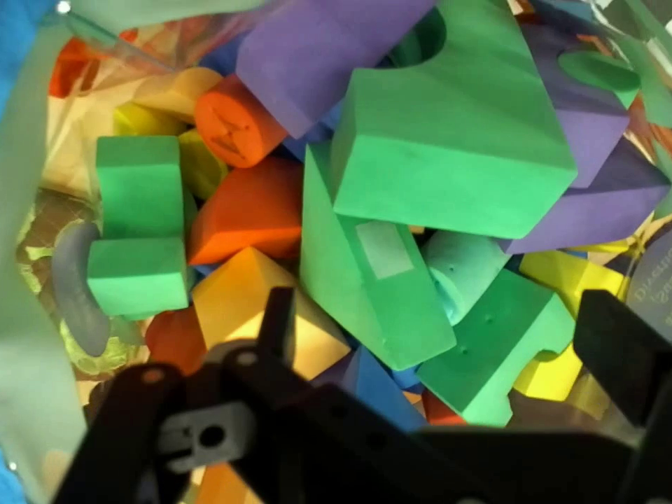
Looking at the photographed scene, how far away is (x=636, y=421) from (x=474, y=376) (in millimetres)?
136

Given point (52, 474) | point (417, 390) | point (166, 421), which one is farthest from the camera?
point (417, 390)

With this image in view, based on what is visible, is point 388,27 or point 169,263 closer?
point 388,27

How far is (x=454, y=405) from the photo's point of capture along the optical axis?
0.264m

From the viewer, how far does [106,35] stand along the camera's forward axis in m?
0.137

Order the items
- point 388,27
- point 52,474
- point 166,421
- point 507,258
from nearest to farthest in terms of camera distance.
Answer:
1. point 166,421
2. point 388,27
3. point 52,474
4. point 507,258

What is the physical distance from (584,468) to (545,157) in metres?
0.110

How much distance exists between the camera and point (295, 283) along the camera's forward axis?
0.876 ft

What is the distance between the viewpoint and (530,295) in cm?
26.6

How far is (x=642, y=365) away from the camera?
0.410 ft

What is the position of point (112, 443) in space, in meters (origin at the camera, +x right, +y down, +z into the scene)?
(-0.038, 0.032, 0.088)

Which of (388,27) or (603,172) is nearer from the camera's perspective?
(388,27)

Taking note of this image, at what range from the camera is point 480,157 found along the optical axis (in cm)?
16.5

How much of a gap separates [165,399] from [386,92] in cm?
12.2

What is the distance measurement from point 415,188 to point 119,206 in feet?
0.523

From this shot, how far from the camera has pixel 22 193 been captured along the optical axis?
171 millimetres

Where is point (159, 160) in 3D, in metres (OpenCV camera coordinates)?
(-0.087, -0.045, 0.254)

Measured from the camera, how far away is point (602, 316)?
5.64 inches

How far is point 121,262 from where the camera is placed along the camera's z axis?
0.236m

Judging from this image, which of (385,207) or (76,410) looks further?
(76,410)

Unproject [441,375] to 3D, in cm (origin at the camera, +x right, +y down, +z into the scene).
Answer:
(5.7, 6.7, 27.7)

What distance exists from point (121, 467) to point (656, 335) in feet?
0.402

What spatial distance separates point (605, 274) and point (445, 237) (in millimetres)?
92
